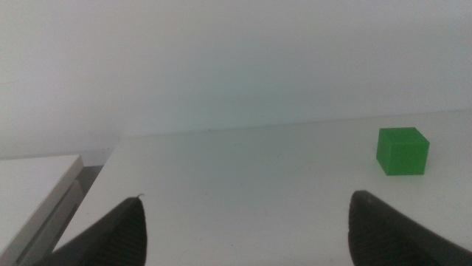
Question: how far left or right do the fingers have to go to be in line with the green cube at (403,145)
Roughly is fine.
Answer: Right 9 in

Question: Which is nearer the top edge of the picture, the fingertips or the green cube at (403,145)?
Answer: The green cube at (403,145)

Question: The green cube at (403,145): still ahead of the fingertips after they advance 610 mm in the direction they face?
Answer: No

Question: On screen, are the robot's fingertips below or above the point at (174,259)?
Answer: Above

